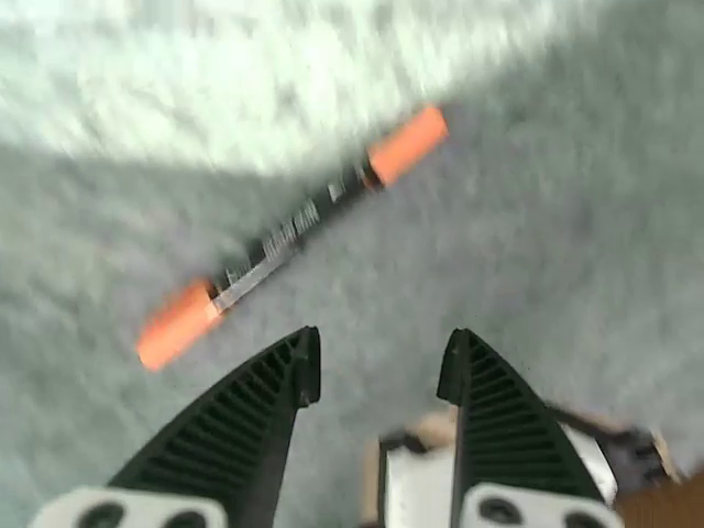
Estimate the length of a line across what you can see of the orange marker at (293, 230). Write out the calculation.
Real size ≈ 13.9 cm
Opposite edges: (138, 355), (441, 112)
Size in pixels = sqrt((441 - 138)^2 + (355 - 112)^2) = 388 px
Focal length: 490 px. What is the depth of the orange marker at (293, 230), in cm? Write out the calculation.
Distance = focal length * real size / size in pixels = 490 * 13.9 / 388 = 17.6 cm
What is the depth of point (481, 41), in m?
0.152
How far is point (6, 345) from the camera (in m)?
0.201
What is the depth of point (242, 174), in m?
0.171
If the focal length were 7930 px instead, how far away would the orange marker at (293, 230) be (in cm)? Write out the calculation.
Distance = focal length * real size / size in pixels = 7930 * 13.9 / 388 = 284.1 cm
